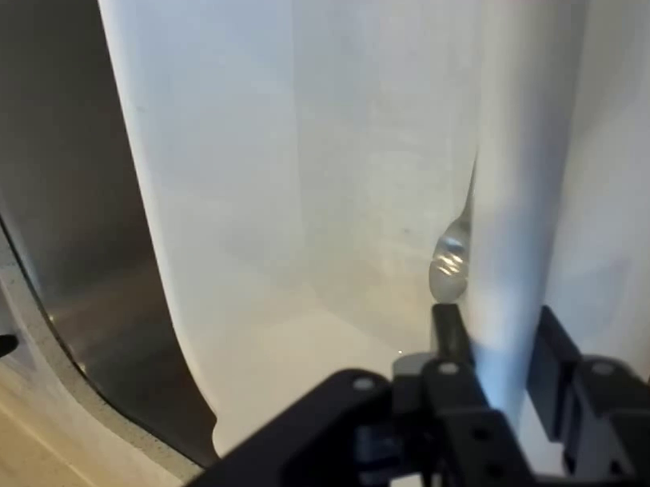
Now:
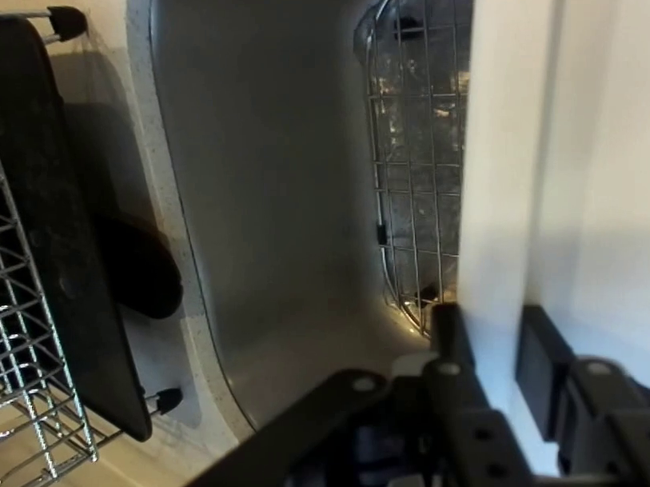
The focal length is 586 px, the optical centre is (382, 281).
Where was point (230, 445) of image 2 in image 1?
[57, 383]
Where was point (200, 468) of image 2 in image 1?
[49, 406]
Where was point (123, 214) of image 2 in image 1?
out of view
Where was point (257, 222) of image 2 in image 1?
[68, 175]
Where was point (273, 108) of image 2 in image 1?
[70, 62]
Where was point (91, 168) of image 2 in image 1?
out of view
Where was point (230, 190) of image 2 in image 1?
[30, 145]
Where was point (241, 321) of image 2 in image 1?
[62, 270]
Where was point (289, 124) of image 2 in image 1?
[92, 78]
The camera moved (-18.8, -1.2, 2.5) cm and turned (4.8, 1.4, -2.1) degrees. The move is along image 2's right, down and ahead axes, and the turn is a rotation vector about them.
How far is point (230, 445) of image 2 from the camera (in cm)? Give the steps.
In image 1: (57, 383)
Lens distortion: small
With the camera's turn undone = (57, 383) rotated by (-4.8, -1.4, 2.1) degrees = (27, 424)
Shift in x = 27 - 230 = -203 px
Pixels from centre = 27 - 382 = -355 px
Depth = (focal length * move right - pixels from centre * move ahead) / shift = (586 * (-18.8) - (-355) * 2.5) / (-203) = (-11016.8 - (-887.5)) / (-203) = -10129.3 / (-203) = 49.9 cm
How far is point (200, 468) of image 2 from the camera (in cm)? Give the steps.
In image 1: (49, 406)
Lens distortion: small
With the camera's turn undone = (49, 406) rotated by (-4.8, -1.4, 2.1) degrees = (17, 447)
Shift in x = 17 - 200 = -183 px
Pixels from centre = 17 - 382 = -365 px
Depth = (focal length * move right - pixels from centre * move ahead) / shift = (586 * (-18.8) - (-365) * 2.5) / (-183) = (-11016.8 - (-912.5)) / (-183) = -10104.3 / (-183) = 55.2 cm
